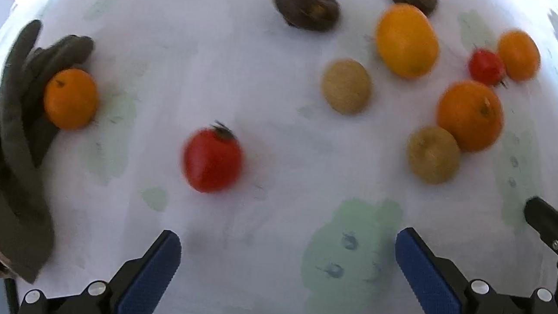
Camera directions only: what left/right, up/down and forward/back move takes the red fruit at [211, 157] to the small orange at [72, 99]? No need to be exact.
Answer: left: 10 cm, up: 3 cm, forward: 2 cm
At a 5 cm opening, is the red fruit at [211, 157] narrow enough for the gripper fingers?
Answer: yes
